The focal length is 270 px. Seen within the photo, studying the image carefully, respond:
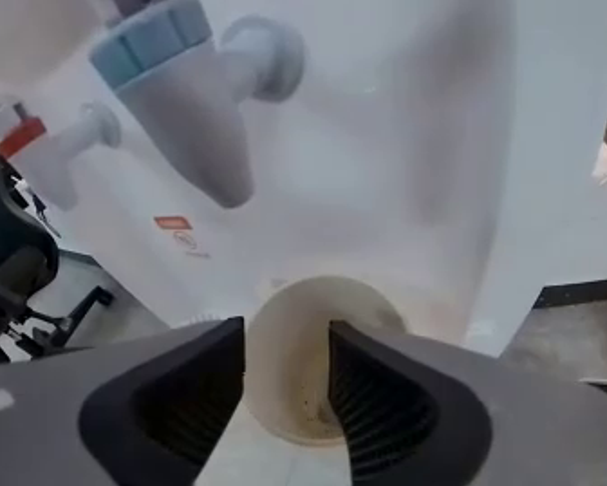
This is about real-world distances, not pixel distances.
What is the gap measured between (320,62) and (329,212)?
6.2 cm

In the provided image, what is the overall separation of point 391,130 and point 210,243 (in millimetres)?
122

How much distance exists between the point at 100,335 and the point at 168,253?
3.623 feet

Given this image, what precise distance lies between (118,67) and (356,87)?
0.224ft

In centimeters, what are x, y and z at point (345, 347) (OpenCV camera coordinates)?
(1.5, 3.8, 9.8)

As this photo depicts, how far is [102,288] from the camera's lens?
38.31 inches

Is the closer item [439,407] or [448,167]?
[439,407]

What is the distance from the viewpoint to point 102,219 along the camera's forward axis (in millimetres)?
178

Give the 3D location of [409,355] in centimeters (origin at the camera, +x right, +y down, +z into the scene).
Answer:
(3.2, 3.5, 8.1)

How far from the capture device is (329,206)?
115 mm

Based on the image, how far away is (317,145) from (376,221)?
0.138 feet

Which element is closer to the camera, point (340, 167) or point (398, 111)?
point (398, 111)

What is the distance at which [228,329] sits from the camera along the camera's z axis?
0.100 meters

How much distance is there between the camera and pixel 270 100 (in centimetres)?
8.6

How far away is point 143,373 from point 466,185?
0.117 metres

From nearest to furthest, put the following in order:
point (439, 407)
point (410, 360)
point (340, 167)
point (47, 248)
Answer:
point (439, 407), point (410, 360), point (340, 167), point (47, 248)

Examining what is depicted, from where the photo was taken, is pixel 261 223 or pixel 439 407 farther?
pixel 261 223

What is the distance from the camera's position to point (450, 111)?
76 mm

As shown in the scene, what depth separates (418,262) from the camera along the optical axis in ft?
0.411

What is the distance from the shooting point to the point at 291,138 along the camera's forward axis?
96mm

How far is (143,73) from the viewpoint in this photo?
0.036 metres

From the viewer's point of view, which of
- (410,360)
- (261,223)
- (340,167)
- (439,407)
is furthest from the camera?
(261,223)

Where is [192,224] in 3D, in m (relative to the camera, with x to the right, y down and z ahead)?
(-0.066, -0.009, 0.155)
